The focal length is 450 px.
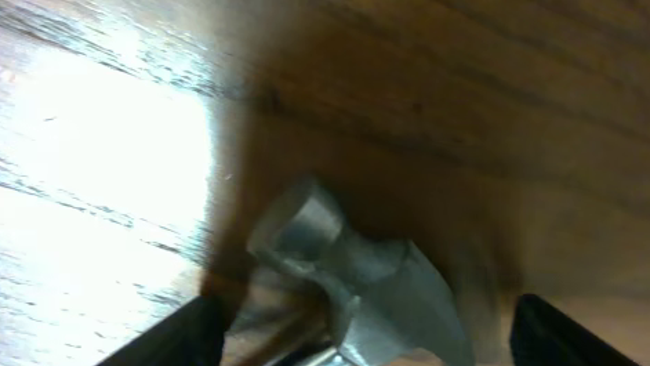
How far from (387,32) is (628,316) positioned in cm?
8.6

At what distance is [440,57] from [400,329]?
0.048 meters

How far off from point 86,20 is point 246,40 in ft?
0.080

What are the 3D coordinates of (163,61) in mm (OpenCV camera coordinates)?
(-26, -20, 74)

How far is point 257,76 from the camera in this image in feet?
0.243

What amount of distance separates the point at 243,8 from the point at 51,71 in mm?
33

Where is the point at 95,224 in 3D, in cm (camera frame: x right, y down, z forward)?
(-4.4, 0.8, 9.0)

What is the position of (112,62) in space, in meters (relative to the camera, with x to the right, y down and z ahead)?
(-0.034, -0.019, 0.074)

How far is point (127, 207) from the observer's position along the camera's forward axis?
8.8 cm

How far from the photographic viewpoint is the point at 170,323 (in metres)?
0.082

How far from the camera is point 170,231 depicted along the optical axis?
0.090 metres

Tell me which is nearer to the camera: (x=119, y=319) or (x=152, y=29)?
(x=152, y=29)

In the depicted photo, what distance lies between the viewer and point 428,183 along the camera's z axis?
0.082 meters

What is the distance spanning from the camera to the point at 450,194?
0.274 feet

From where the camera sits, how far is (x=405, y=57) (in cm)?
7.1

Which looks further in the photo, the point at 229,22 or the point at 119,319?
the point at 119,319

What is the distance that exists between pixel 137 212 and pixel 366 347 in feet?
0.163

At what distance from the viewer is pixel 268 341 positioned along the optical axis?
105mm

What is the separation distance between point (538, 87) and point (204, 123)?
0.057 metres

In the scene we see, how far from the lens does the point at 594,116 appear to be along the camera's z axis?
0.074 metres

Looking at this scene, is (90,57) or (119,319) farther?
(119,319)
